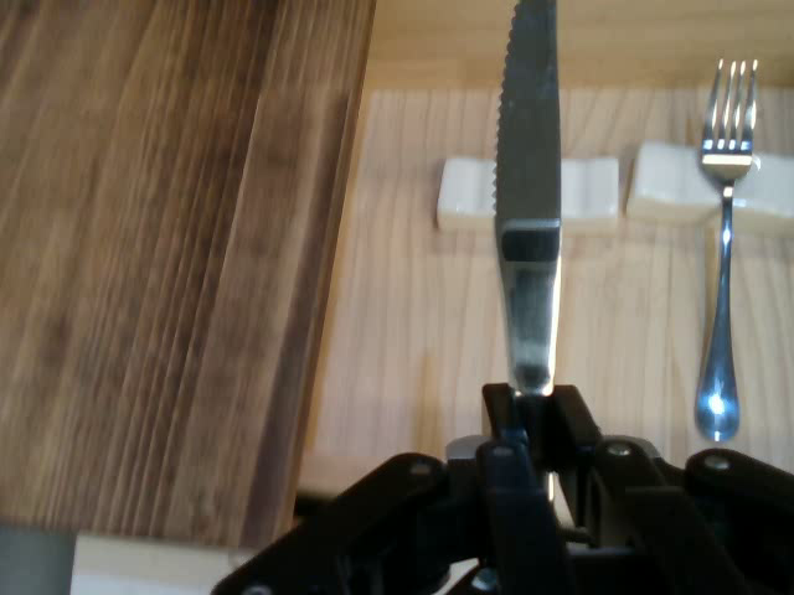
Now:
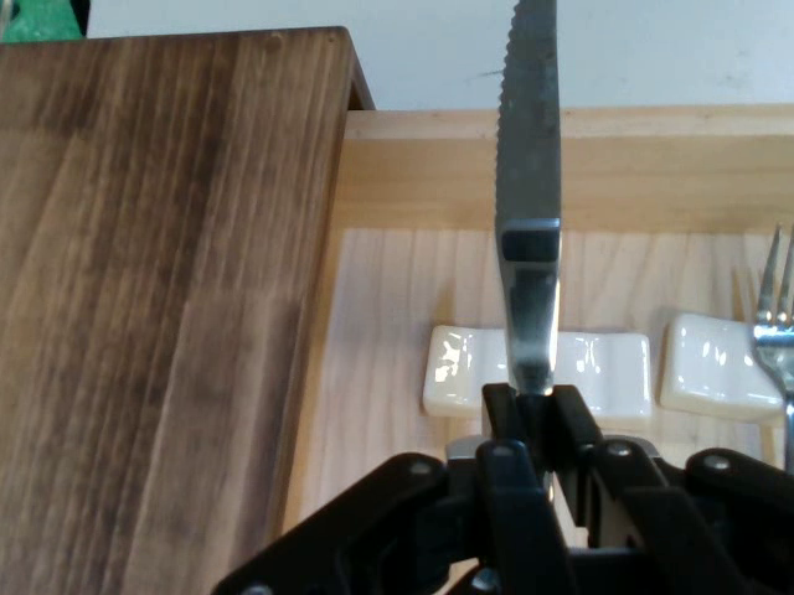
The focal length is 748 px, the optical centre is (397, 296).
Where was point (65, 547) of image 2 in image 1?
[170, 259]
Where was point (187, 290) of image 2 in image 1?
[260, 88]
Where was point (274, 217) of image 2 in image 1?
[327, 36]
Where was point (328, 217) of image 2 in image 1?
[368, 40]
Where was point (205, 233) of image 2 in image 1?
[272, 49]
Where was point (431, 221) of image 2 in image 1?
[444, 82]
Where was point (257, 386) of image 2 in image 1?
[316, 150]
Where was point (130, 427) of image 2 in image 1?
[218, 180]
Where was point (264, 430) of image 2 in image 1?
[322, 179]
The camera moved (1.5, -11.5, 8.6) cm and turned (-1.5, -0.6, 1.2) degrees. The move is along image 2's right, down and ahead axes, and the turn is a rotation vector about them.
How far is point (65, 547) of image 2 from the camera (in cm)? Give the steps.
Match in image 1: (170, 259)
Lens distortion: small
With the camera's turn undone = (170, 259) rotated by (1.5, 0.6, -1.2) degrees = (177, 244)
Disparity in y = 244 - 547 = -303 px
Pixels from centre = 244 - 296 = -52 px
Depth = (focal length * move down - pixels from centre * move ahead) / disparity = (748 * (-11.5) - (-52) * 8.6) / (-303) = (-8602 - (-447.2)) / (-303) = -8154.8 / (-303) = 26.9 cm
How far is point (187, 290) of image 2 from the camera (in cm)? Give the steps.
Match in image 1: (260, 88)
Lens distortion: small
With the camera's turn undone = (260, 88) rotated by (1.5, 0.6, -1.2) degrees = (263, 70)
Disparity in y = 70 - 290 = -220 px
Pixels from centre = 70 - 296 = -226 px
Depth = (focal length * move down - pixels from centre * move ahead) / disparity = (748 * (-11.5) - (-226) * 8.6) / (-220) = (-8602 - (-1943.6)) / (-220) = -6658.4 / (-220) = 30.3 cm
